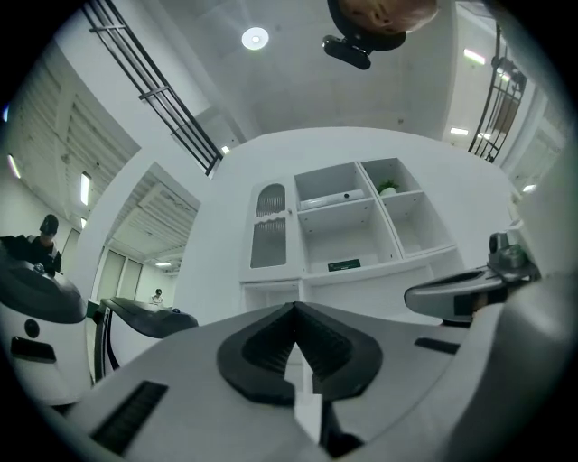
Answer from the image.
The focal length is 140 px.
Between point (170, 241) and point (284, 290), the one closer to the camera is point (284, 290).
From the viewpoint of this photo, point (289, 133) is 1.8 m away.
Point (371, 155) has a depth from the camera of 1.0 m.
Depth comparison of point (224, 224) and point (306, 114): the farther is point (306, 114).
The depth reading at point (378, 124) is 2.8 m.
